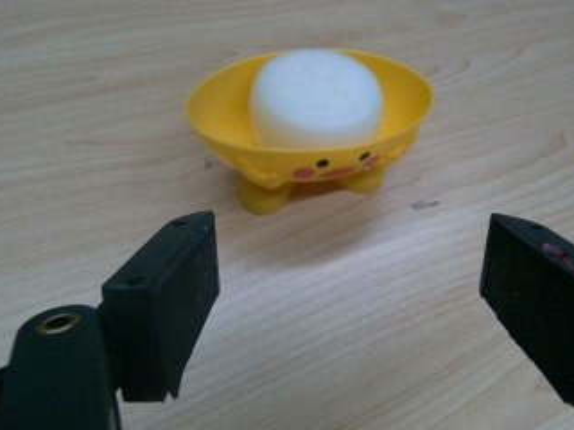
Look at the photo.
<question>Point (119, 328) closer than point (266, 120)? Reply YES or NO.</question>
<answer>YES</answer>
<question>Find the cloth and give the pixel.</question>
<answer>Not in frame</answer>
<question>Find the white rounded foam ball. Give the pixel, then the depth in centimetres.</question>
<answer>(316, 97), 17.8 centimeters</answer>
<question>Find a yellow duck-faced bowl. Give the pixel, then the depth in centimetres.</question>
<answer>(286, 163), 17.4 centimeters</answer>
